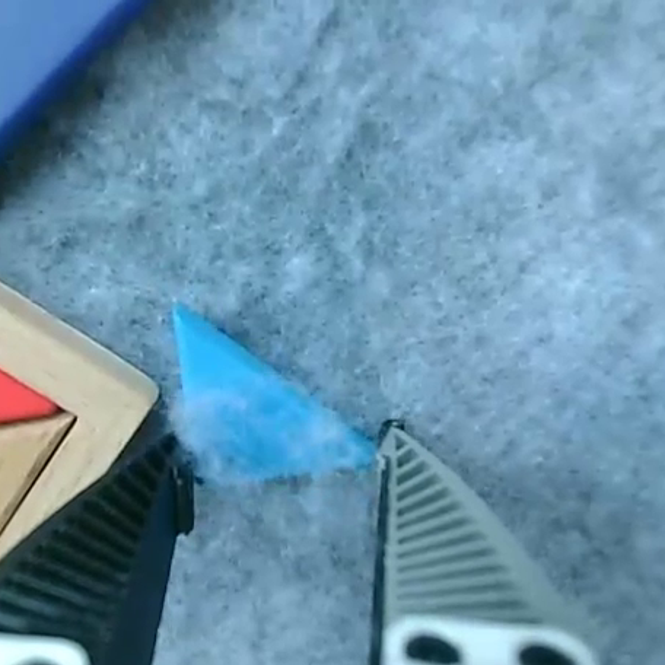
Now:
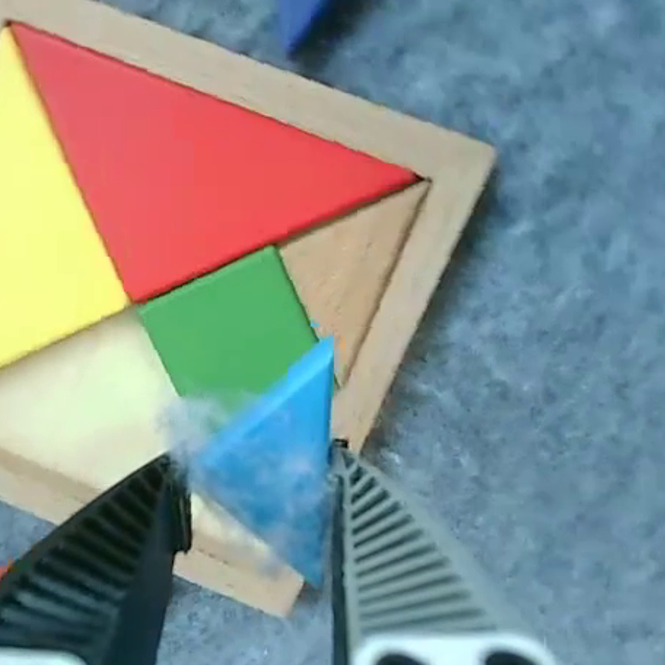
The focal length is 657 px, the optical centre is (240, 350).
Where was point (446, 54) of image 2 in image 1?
[124, 265]
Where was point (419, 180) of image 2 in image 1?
[62, 412]
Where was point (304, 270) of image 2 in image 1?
out of view
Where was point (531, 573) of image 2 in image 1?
out of view
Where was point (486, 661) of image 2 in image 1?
on the gripper
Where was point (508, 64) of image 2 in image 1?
[190, 296]
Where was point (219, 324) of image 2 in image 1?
out of view
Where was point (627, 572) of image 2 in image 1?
out of view
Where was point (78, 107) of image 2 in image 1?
out of view
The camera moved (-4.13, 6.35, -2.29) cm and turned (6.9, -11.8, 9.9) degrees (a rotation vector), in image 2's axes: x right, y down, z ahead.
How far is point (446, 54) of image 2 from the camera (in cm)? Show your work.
Match in image 1: (124, 265)
Lens distortion: small
Without the rotation = (124, 265) rotated by (-6.9, 11.8, -9.9) degrees = (255, 354)
Shift in y = 354 − 54 = 300 px
Pixels from centre = 354 − 350 = 4 px
Depth = (focal length × move down − pixels from centre × move ahead) / shift = (657 × 6.35 − 4 × (-2.29)) / 300 = (4171.95 − (-9.16)) / 300 = 4181.11 / 300 = 13.9 cm
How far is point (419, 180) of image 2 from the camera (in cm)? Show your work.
Match in image 1: (62, 412)
Lens distortion: small
Without the rotation = (62, 412) rotated by (-6.9, 11.8, -9.9) degrees = (219, 508)
Shift in y = 508 − 180 = 328 px
Pixels from centre = 508 − 350 = 158 px
Depth = (focal length × move down − pixels from centre × move ahead) / shift = (657 × 6.35 − 158 × (-2.29)) / 328 = (4171.95 − (-361.82)) / 328 = 4533.77 / 328 = 13.8 cm
